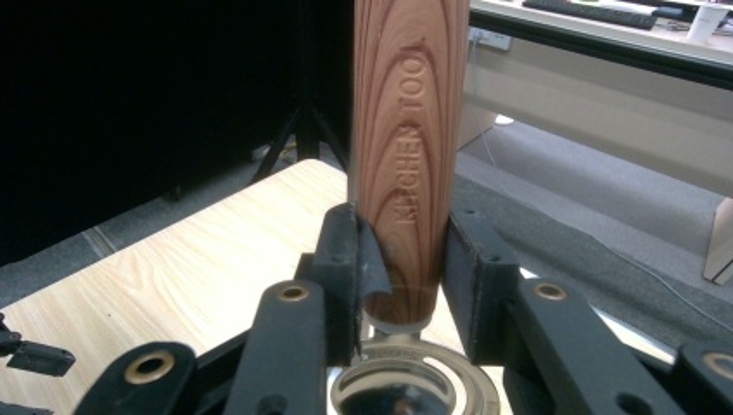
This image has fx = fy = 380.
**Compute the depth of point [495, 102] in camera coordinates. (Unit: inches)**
It's 62.6in away.

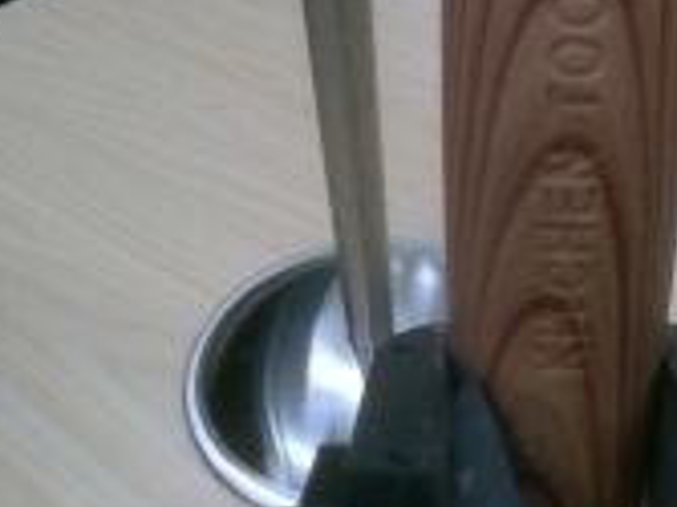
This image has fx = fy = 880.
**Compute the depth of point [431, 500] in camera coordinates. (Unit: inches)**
It's 2.9in away.

